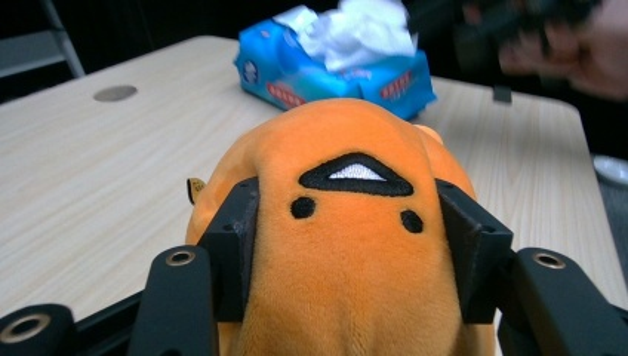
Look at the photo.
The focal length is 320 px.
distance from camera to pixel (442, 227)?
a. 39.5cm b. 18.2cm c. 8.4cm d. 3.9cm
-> c
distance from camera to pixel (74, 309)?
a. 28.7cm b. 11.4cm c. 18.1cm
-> c
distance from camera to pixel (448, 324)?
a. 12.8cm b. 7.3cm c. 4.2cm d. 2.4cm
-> b
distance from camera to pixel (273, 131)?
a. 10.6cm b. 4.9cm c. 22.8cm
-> a
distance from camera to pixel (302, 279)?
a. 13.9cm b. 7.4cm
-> b
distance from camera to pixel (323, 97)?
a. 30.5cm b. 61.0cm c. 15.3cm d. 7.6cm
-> a
